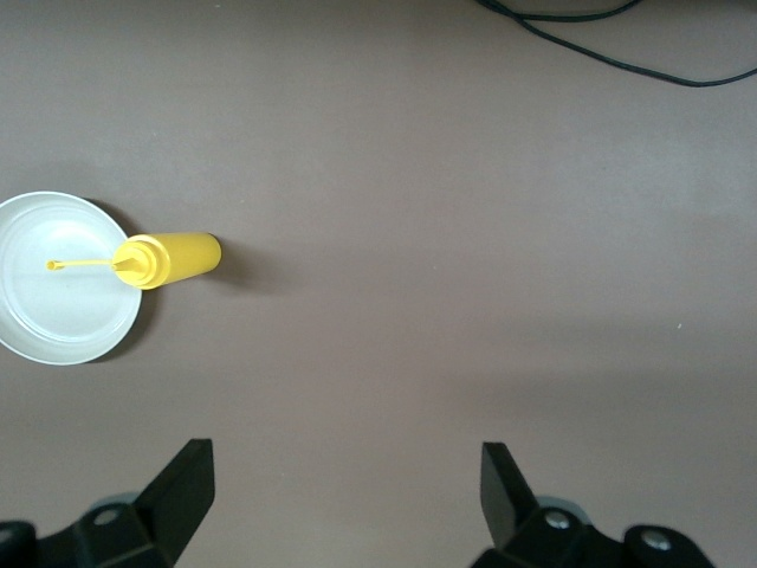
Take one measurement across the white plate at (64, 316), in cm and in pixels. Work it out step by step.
Actual size: about 19.3 cm
Edge pixels: (70, 195), (70, 363)
Apparent size = 363 - 195 = 168 px
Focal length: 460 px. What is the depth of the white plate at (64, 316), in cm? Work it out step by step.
Distance from the camera = focal length * actual size / apparent size = 460 * 19.3 / 168 = 52.8 cm
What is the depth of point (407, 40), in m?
0.504
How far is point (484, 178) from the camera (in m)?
0.521
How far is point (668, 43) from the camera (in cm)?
50.2
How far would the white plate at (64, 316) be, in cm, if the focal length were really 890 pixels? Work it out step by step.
Distance from the camera = focal length * actual size / apparent size = 890 * 19.3 / 168 = 102.2 cm
